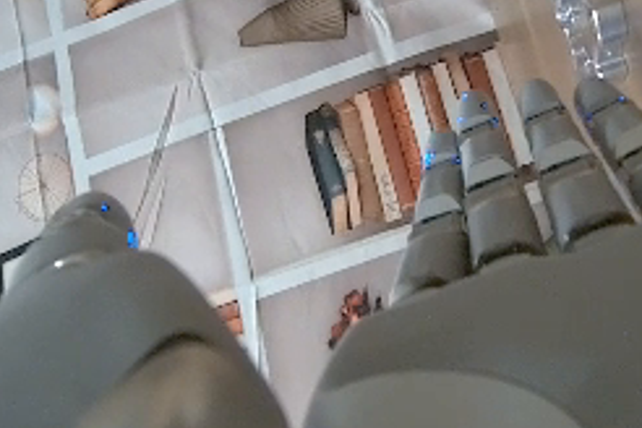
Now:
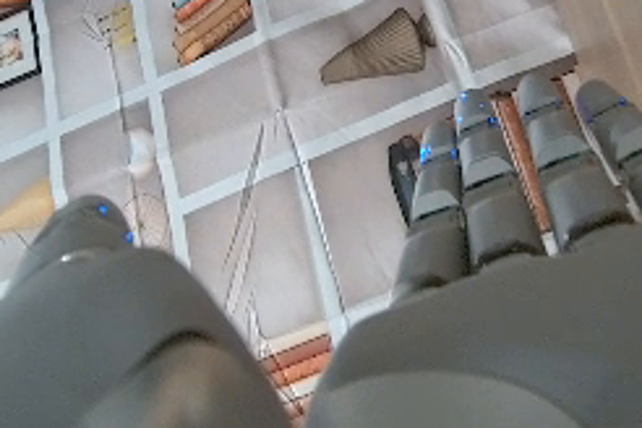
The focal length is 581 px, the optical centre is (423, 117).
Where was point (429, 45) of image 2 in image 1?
[352, 13]
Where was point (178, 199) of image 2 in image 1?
[84, 160]
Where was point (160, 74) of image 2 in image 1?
[68, 27]
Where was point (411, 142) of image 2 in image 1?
[328, 111]
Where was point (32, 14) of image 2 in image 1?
out of view
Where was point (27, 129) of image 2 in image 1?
out of view
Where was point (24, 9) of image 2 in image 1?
out of view
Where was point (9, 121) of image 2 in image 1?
out of view
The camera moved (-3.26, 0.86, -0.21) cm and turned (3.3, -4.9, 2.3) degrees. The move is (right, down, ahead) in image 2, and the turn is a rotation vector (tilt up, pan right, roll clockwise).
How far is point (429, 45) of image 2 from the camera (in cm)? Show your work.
Same point in image 1: (352, 13)
Lens distortion: small, but non-square pixels can throw off triangulation
Estimated depth ≈ 63.8 cm
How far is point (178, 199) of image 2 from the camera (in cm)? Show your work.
Same point in image 1: (84, 160)
Lens distortion: small
With the camera's turn undone = (84, 160) rotated by (-3.3, 4.9, -2.3) degrees = (148, 203)
Shift in x = 148 - 178 = -30 px
Pixels from centre = 148 - 423 = -275 px
Depth = (focal length · move right - pixels from centre · move ahead) / shift = (581 · (-3.26) - (-275) · (-0.21)) / (-30) = (-1894.06 - 57.75) / (-30) = -1951.81 / (-30) = 65.1 cm
